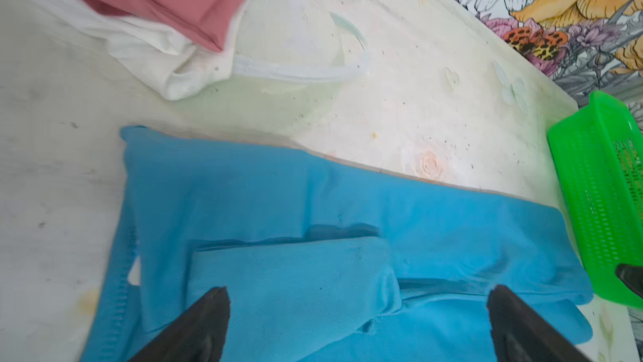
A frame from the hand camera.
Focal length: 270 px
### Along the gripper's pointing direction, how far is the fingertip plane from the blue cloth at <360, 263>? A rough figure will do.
approx. 0.09 meters

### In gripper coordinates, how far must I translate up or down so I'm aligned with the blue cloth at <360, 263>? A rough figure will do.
down by 0.08 meters

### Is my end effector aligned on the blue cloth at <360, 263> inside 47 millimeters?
no

